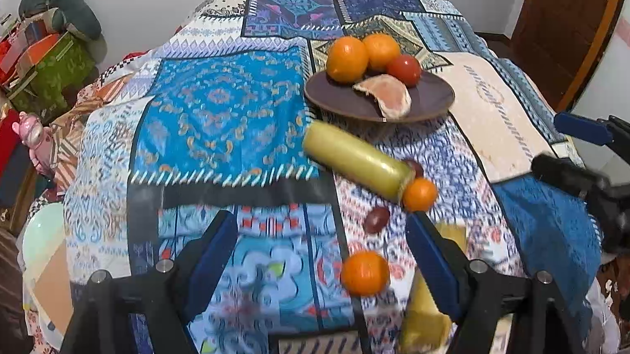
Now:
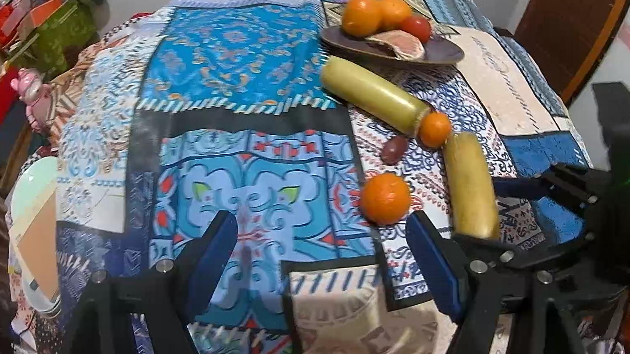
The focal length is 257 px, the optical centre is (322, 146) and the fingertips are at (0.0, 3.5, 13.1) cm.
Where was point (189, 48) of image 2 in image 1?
[173, 115]
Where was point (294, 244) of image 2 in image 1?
[281, 317]
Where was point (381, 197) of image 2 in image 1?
[360, 275]
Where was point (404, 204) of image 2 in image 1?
[381, 281]
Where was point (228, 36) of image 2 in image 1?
[211, 97]
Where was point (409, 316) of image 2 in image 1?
out of view
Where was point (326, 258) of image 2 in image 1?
[310, 329]
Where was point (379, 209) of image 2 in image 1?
[359, 285]
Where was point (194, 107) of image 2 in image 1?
[184, 180]
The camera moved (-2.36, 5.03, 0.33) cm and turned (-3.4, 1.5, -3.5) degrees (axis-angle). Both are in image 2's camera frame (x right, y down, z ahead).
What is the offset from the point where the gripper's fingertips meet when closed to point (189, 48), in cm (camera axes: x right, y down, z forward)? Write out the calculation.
In image 1: (173, 115)
Lens distortion: too large to triangulate
Depth: about 24.9 cm
Right of the camera: about -15.2 cm
Down from the camera: about -11.2 cm
Offset = (right, down, depth) - fingertips = (-15.2, -11.2, 24.9) - (0.0, 3.5, 13.1) = (-15.2, -14.7, 11.8) cm
If I closed now, would that point be between the fingertips? no
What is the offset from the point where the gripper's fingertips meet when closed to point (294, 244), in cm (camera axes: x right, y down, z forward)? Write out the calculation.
In image 1: (281, 317)
Lens distortion: too large to triangulate
Depth: about 16.0 cm
Right of the camera: about -1.9 cm
Down from the camera: about 6.5 cm
Offset = (right, down, depth) - fingertips = (-1.9, 6.5, 16.0) - (0.0, 3.5, 13.1) = (-1.9, 3.0, 2.9) cm
If I closed now, would that point be between the fingertips? no
